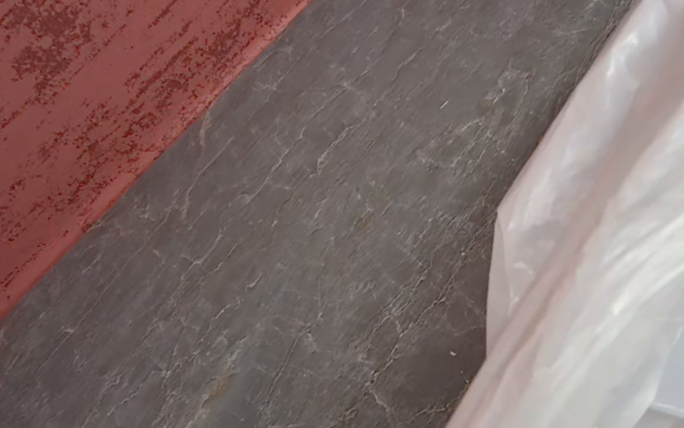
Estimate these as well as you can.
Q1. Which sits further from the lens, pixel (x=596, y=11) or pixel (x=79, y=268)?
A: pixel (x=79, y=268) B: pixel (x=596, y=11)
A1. A

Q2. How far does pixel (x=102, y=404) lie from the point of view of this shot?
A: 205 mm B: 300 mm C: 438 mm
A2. C

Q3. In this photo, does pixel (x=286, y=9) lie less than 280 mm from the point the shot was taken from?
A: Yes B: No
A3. B

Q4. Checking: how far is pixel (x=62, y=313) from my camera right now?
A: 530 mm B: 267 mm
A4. A

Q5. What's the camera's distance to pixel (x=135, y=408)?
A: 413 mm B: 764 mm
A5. A

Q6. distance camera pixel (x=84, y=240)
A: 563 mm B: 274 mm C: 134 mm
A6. A

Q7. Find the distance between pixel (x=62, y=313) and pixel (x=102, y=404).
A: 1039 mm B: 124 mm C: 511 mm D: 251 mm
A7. B

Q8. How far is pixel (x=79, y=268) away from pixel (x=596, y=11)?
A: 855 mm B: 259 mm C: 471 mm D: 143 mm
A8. C

